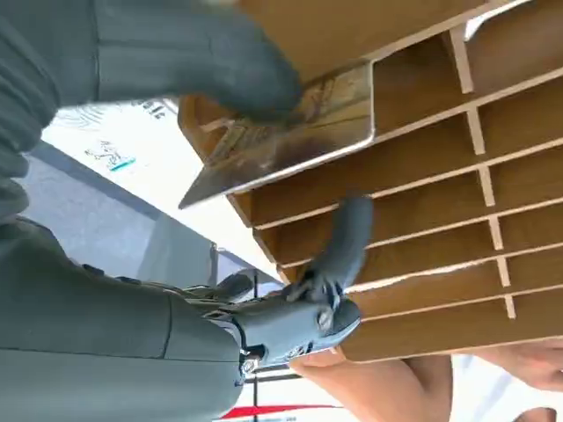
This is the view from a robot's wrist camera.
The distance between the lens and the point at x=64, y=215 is 1.76 metres.
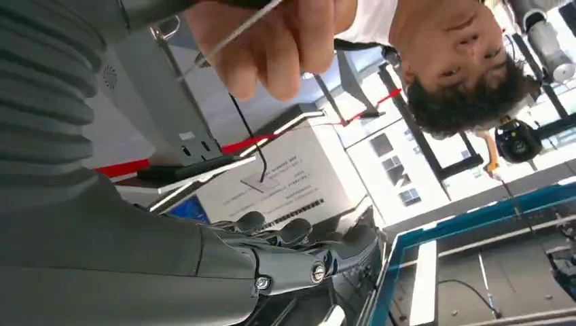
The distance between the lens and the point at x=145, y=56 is 1.18 metres.
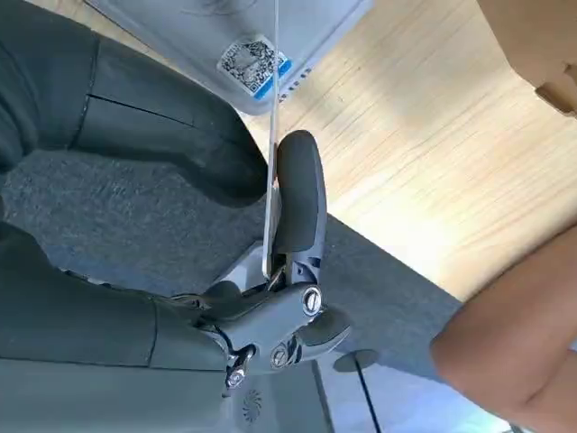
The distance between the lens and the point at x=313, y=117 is 0.22 metres.
